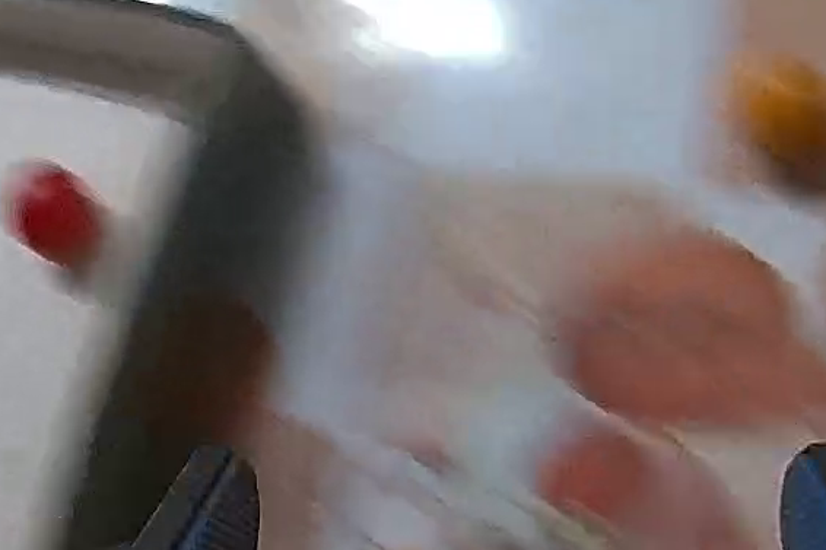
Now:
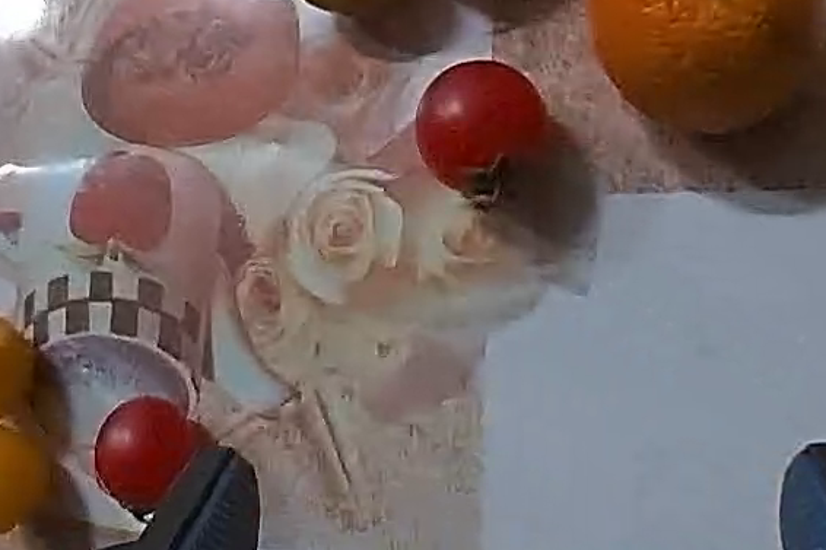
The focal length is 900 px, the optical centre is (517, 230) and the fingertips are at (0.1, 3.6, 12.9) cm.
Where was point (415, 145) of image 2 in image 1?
out of view
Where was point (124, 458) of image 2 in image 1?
out of view
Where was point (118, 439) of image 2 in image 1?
out of view
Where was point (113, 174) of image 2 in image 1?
[579, 436]
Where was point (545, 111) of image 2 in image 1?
out of view
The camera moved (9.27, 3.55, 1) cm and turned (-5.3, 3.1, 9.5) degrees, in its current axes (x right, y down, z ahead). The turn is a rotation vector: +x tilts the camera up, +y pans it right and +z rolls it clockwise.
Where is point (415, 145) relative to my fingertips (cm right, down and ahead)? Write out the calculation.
Match in image 1: out of view, so can't triangulate
Depth ≈ 15.9 cm
Right of the camera = (x - centre x) * depth / focal length = (415 - 517) * 15.9 / 900 = -1.8 cm
Down from the camera = (y - centre y) * depth / focal length = (145 - 230) * 15.9 / 900 = -1.5 cm
From the fingertips = (right, down, depth) - fingertips = (-1.8, -1.5, 15.9) - (0.1, 3.6, 12.9) = (-1.9, -5.1, 3.0) cm
Would the fingertips close on that exact spot? no
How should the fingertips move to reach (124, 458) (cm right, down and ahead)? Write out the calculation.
Match in image 1: out of view, so can't triangulate
Depth ≈ 14.4 cm
Right of the camera ≈ -6.9 cm
Down from the camera ≈ 4.0 cm
From the fingertips = (right, down, depth) - fingertips = (-6.9, 4.0, 14.4) - (0.1, 3.6, 12.9) = (-7.0, 0.4, 1.5) cm
Would the fingertips close on that exact spot? no
